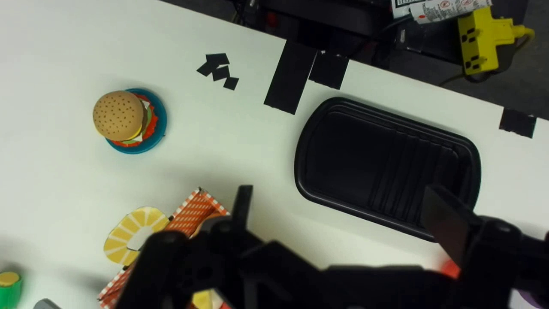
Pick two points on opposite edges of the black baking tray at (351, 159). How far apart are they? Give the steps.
Actual size ≈ 25.9 cm
Edges: (299, 138), (477, 199)
Size in pixels = √((477 - 299)² + (199 - 138)²) = 188 px
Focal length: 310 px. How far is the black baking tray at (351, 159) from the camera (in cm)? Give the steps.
Distance = focal length · actual size / size in pixels = 310 · 25.9 / 188 = 42.7 cm
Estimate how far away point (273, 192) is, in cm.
47.2
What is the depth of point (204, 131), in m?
0.48
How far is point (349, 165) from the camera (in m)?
0.47
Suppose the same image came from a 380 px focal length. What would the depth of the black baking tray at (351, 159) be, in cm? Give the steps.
Distance = focal length · actual size / size in pixels = 380 · 25.9 / 188 = 52.4 cm
